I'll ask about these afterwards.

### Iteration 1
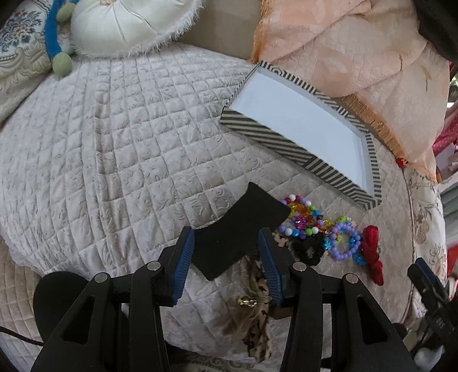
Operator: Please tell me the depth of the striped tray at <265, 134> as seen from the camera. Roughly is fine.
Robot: 247 mm

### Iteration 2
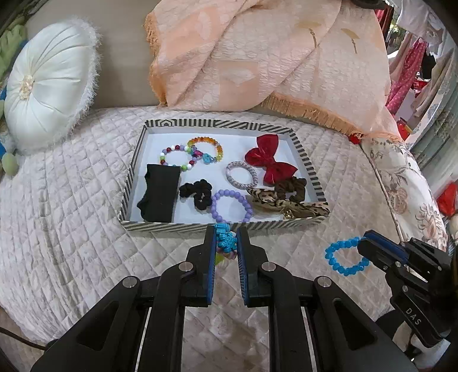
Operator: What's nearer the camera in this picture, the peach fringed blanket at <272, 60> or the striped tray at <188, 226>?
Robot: The striped tray
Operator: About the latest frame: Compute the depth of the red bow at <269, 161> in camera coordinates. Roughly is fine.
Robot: 336 mm
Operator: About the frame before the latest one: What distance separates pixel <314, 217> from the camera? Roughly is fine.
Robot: 225 mm
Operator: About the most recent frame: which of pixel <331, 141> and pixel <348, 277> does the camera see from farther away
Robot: Pixel <331, 141>
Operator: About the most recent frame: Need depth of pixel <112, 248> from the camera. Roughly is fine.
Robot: 214 mm
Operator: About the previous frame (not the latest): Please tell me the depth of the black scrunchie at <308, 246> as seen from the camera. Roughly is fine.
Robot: 196 mm
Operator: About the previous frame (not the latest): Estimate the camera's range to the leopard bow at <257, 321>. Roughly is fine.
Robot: 141 mm
